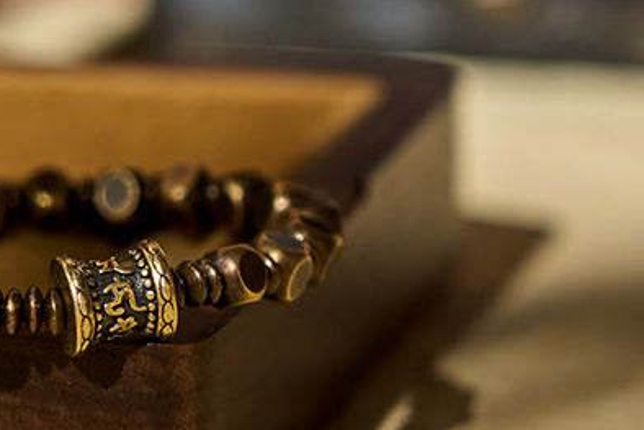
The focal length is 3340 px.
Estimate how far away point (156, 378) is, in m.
0.370
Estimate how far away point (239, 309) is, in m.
0.380
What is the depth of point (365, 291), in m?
0.428
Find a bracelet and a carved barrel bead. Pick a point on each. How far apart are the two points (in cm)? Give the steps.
Bracelet: pixel (79, 288), depth ≈ 36.8 cm
Carved barrel bead: pixel (116, 296), depth ≈ 36.8 cm
Difference in the image plane ≈ 0.4 cm
Depth difference = 36.8 - 36.8 = 0.0 cm
Straight-line distance = √(difference in the image plane² + depth difference²) = √(0.4² + 0.0²) = 0.4 cm
